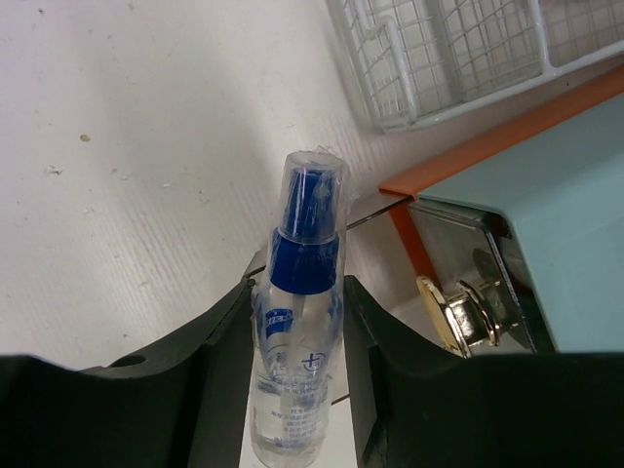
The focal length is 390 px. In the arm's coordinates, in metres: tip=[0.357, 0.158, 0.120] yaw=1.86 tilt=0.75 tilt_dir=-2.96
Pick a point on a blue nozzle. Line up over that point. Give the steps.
Blue nozzle: pixel (301, 290)
Going straight down, the gripper lands at: (300, 286)
Error right in the image ≈ -0.001 m
Error up in the image ≈ 0.006 m
Image right, in the arm's axes = (cos(yaw), sin(yaw)) = (cos(1.86), sin(1.86)) = (-0.285, 0.958)
Image up, in the arm's axes = (-sin(yaw), cos(yaw)) = (-0.958, -0.285)
Move = error right × image right + error up × image up = -0.001 × (-0.285, 0.958) + 0.006 × (-0.958, -0.285) = (-0.005, -0.003) m
Goal = tip + move = (0.357, 0.158) + (-0.005, -0.003) = (0.352, 0.155) m
Length of the move = √((-0.005)² + (-0.003)²) = 0.006 m
Already lined up (within 0.02 m)? 0.006 < 0.02, so yes
